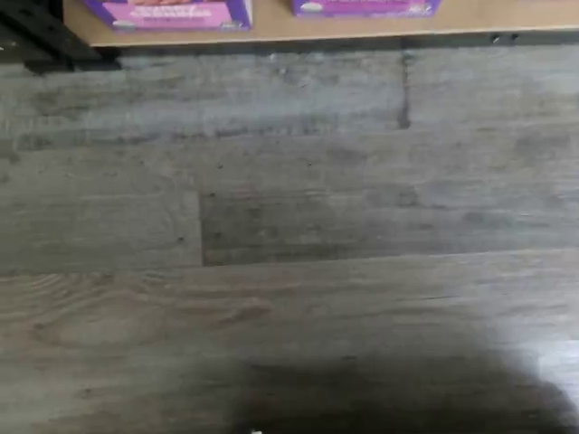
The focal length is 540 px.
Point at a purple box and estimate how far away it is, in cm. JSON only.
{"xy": [121, 14], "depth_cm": 49.1}
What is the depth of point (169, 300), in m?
0.619
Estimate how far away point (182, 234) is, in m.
0.619
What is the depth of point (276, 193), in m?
0.616
